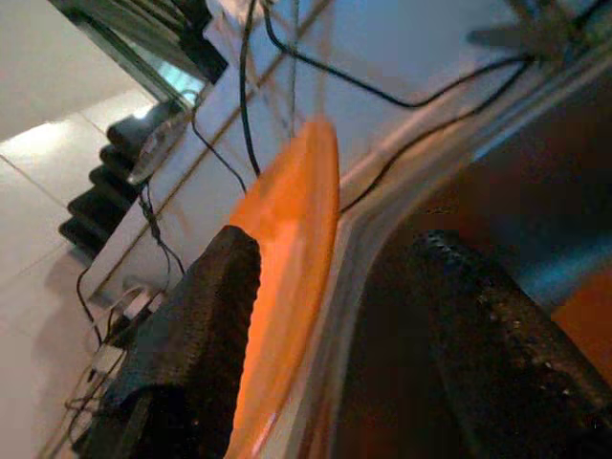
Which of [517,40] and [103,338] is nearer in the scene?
[517,40]

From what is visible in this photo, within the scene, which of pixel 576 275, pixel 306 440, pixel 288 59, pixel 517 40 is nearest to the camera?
pixel 306 440

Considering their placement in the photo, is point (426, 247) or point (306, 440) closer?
point (426, 247)

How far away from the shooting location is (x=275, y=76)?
17.46 inches

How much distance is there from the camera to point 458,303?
2.97 inches

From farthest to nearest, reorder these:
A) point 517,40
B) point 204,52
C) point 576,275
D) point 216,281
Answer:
point 204,52, point 576,275, point 517,40, point 216,281

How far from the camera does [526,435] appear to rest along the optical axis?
0.059 m

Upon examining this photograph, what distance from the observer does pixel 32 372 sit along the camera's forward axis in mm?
693

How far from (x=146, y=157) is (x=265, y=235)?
338 millimetres

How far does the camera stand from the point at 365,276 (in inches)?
14.20

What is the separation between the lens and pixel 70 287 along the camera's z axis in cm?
81.1

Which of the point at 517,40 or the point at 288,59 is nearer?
the point at 517,40

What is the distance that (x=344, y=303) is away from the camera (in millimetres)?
348

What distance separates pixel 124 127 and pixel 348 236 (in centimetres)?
43.1

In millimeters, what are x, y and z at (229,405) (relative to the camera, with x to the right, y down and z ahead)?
(-14, 34, 69)

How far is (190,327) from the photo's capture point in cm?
6.4

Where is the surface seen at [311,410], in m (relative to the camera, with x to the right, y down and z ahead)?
(0.005, 0.134, 0.268)

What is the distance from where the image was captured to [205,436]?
61 millimetres

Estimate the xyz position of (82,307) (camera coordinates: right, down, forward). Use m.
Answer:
(-0.470, 0.183, 0.801)

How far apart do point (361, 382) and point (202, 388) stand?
246mm

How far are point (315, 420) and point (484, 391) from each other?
221mm

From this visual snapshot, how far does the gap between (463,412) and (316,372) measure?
0.810ft

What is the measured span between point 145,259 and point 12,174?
1.469ft
